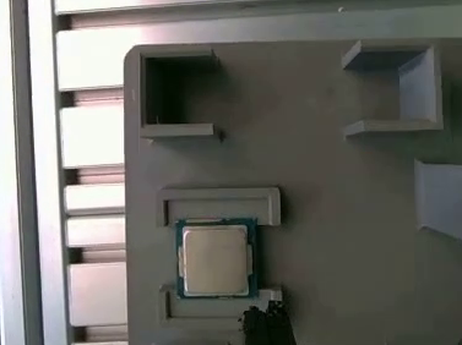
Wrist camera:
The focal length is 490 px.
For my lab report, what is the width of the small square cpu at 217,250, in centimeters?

approx. 3.5 cm

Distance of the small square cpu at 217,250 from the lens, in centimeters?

approx. 22.3 cm

